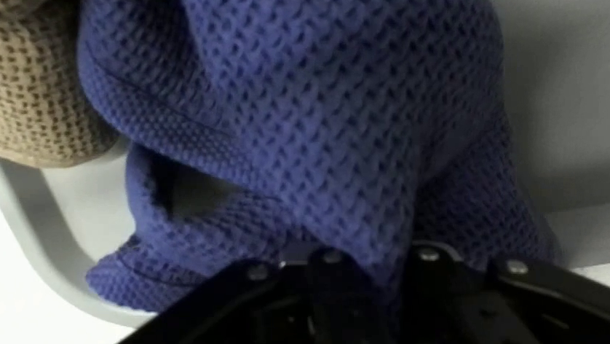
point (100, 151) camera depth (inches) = 8.4
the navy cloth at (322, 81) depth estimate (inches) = 5.0
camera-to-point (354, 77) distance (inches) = 5.0
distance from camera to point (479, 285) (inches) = 4.6
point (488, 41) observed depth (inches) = 5.6
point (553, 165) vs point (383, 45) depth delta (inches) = 4.2
